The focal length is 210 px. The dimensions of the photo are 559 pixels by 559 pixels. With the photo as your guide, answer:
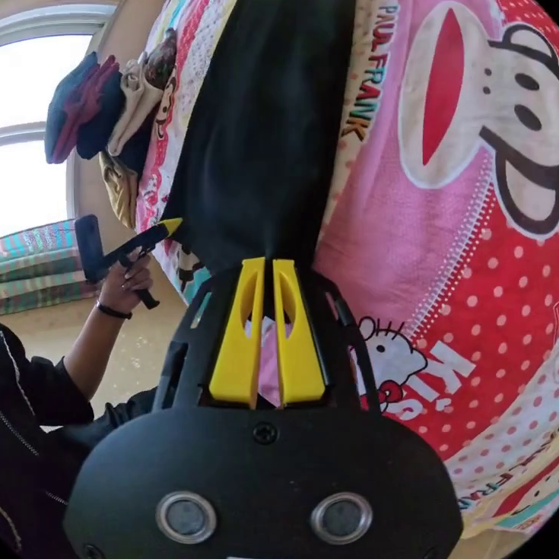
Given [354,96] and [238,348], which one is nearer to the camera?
[238,348]

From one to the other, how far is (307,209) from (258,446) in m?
0.15

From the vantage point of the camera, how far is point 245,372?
6.6cm

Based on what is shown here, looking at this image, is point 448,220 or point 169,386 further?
point 448,220

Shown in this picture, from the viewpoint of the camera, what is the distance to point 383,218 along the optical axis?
0.440ft

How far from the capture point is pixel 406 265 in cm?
12.7

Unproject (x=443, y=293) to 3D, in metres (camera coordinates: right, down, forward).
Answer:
(0.103, 0.010, 0.112)

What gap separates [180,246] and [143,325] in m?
1.08

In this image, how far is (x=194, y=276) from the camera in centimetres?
28.4

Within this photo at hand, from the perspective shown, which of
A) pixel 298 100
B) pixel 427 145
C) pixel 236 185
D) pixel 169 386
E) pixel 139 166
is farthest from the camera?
pixel 139 166

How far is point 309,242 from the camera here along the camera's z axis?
6.66 inches

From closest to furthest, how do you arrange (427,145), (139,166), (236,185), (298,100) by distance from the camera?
1. (427,145)
2. (298,100)
3. (236,185)
4. (139,166)

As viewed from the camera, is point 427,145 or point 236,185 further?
point 236,185

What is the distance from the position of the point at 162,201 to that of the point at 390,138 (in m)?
0.39

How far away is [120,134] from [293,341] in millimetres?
633

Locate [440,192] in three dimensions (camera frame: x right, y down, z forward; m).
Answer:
(0.103, -0.053, 0.106)

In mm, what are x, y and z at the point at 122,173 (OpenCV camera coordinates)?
(-426, -287, 433)

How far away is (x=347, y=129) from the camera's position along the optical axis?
13.8 centimetres

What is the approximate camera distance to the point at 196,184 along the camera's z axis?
0.828ft

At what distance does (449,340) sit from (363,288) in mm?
70

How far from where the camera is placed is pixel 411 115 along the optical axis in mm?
104

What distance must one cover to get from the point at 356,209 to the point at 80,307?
1.56 m

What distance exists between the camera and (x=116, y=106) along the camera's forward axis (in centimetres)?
30.2
